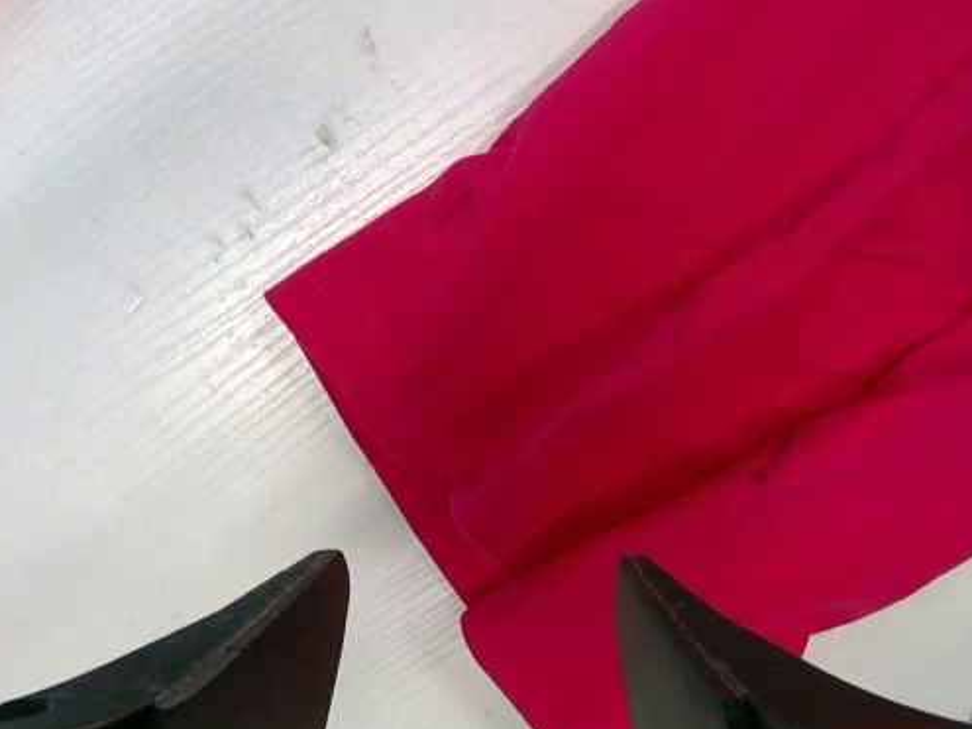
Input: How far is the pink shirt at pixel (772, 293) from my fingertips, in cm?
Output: 15 centimetres
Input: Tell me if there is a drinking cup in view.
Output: No, there isn't.
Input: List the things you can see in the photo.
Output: There is a wrinkled red-pink piece of fabric, a whitish surface with fine lines and scuffs, and two dark gripper fingers.
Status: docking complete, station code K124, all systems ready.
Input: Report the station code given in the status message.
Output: The station code is K124.
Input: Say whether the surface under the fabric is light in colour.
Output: Yes, it's whitish.
